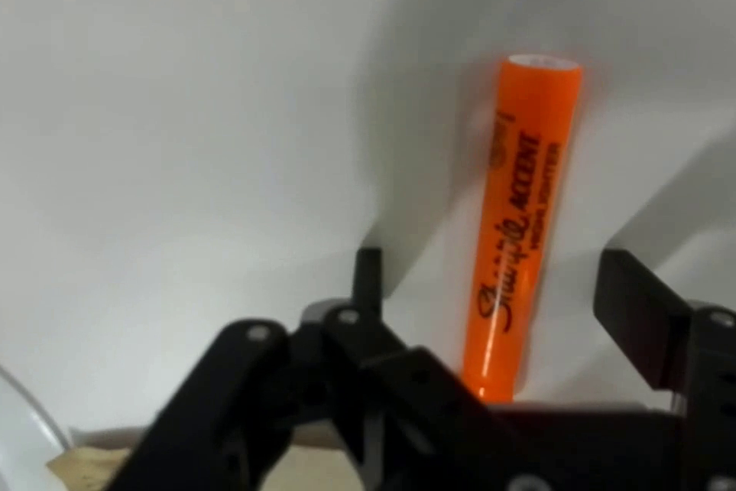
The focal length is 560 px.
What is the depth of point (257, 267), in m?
0.163
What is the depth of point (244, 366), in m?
0.103
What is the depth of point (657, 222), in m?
0.158
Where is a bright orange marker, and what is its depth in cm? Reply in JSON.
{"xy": [539, 76], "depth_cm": 12.7}
